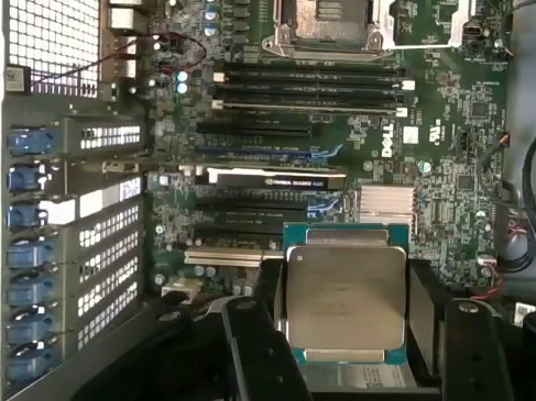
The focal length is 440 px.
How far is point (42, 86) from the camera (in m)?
0.245
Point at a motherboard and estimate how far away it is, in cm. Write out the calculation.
Position in the image: (323, 79)
Opposite edges: (131, 88), (506, 100)
Apparent span = √((506 - 131)² + (100 - 88)²) = 375 px
Real span ≈ 29.7 cm
Distance from the camera = focal length × real span / apparent span = 440 × 29.7 / 375 = 34.8 cm
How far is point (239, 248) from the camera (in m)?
0.348
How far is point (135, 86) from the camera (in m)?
0.341
